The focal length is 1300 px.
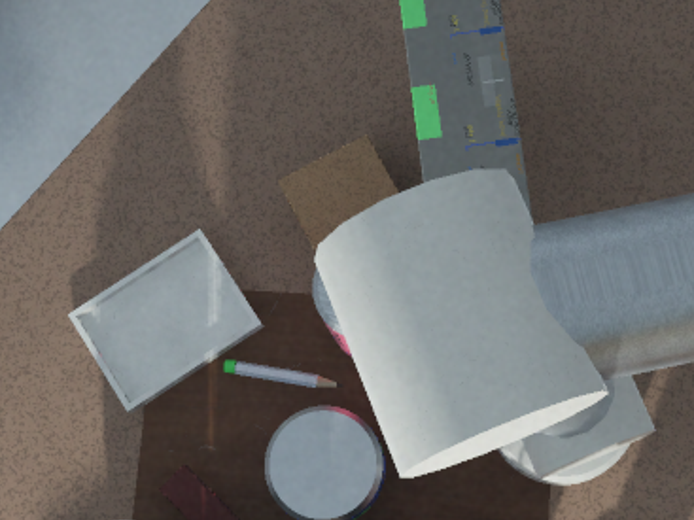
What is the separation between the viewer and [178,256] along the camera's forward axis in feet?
3.273

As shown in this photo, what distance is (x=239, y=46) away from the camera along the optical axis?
3.408 feet

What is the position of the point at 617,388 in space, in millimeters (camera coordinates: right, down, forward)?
(169, 80, 804)

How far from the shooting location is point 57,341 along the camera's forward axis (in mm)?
996

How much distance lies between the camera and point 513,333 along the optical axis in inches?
17.37

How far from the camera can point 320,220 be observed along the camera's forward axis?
0.967 m

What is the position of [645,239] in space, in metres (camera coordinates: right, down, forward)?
(0.107, -0.007, 0.461)

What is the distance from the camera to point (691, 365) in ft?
3.093

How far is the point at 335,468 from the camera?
915 millimetres

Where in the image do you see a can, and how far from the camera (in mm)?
[324,466], 916 mm

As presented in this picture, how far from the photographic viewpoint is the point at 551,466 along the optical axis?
80.5 cm

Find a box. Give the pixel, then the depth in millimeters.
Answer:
(454, 34), 711 millimeters
